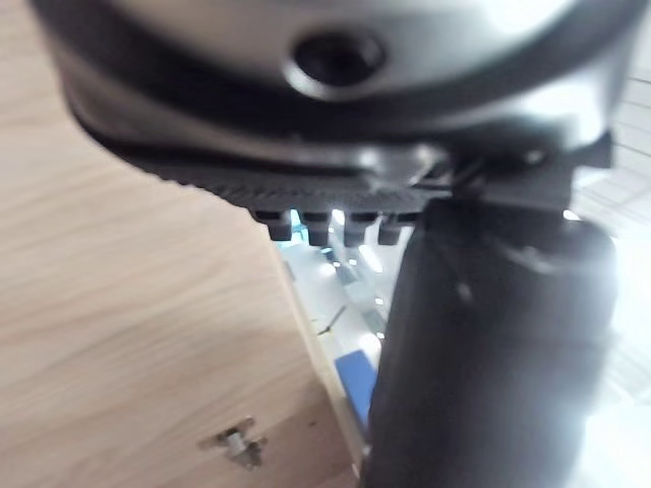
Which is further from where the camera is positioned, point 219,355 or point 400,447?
point 219,355

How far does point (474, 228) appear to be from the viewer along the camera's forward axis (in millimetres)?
51

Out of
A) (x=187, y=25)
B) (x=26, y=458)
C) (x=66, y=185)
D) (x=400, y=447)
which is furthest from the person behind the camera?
(x=26, y=458)

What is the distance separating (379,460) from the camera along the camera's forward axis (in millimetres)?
70

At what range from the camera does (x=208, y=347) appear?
259mm

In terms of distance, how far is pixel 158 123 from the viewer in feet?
0.149

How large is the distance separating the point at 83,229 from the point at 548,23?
23.6 centimetres

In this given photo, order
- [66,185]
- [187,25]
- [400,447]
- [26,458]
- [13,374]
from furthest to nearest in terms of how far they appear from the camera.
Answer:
[26,458] > [13,374] > [66,185] > [400,447] > [187,25]

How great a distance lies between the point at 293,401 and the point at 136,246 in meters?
0.228

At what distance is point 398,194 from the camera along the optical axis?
0.218 feet

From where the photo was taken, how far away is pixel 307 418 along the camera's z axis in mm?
358

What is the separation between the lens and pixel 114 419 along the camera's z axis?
25.3 cm

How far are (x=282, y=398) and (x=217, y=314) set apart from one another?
0.133m

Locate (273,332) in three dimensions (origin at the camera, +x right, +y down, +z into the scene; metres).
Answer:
(-0.062, 0.065, 0.282)

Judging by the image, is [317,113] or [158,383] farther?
[158,383]

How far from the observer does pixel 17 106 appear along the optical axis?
0.487ft

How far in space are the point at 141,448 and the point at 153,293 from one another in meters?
0.167

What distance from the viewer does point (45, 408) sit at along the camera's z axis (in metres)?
0.224

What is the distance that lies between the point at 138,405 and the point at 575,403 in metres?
0.310

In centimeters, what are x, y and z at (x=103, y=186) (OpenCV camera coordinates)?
(-14.2, -4.6, 18.0)

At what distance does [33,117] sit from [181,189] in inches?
3.03

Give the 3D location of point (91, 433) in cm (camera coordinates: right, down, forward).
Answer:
(-20.7, 14.1, 25.0)

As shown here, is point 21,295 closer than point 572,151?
No
